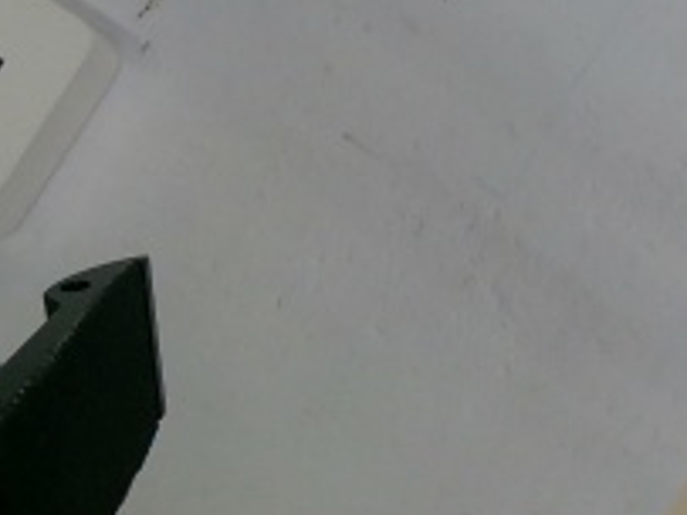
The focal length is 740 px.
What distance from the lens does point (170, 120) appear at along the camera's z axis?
28.5 centimetres

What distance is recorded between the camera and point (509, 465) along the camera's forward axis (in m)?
0.284

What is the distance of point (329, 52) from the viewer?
0.936ft

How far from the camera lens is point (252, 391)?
0.933 ft

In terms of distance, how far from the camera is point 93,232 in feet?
0.935

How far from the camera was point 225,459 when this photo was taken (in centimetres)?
28.4

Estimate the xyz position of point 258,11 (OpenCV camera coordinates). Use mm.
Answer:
(-33, -95, 286)

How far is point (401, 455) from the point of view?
284mm

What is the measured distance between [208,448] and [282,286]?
6.9 cm

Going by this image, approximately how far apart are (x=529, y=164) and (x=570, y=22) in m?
0.058

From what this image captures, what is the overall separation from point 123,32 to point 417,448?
0.646 ft

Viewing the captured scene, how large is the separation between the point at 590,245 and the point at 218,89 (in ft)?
0.514

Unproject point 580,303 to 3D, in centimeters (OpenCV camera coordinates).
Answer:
(9.2, 1.8, 28.4)

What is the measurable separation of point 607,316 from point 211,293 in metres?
0.154

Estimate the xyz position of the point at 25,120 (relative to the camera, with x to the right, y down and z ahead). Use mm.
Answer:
(-109, -47, 256)

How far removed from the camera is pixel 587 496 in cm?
28.4

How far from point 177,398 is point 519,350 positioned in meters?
0.133

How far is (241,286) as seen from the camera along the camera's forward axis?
28.5cm
